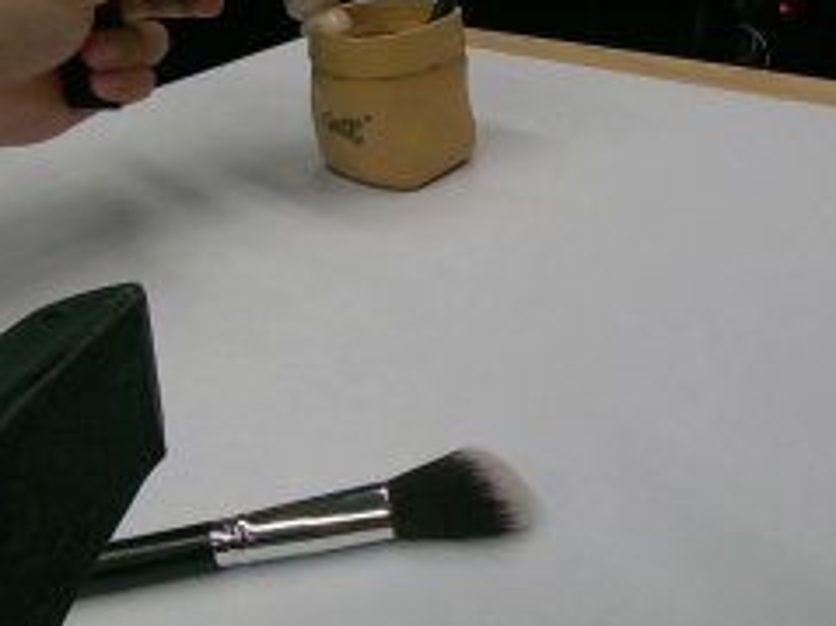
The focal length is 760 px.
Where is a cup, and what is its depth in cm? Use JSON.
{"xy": [393, 113], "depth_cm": 35.4}
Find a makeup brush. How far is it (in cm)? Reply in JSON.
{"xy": [456, 498], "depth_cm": 19.2}
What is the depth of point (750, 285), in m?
0.28
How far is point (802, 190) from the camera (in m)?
0.33
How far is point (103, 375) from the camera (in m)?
0.07
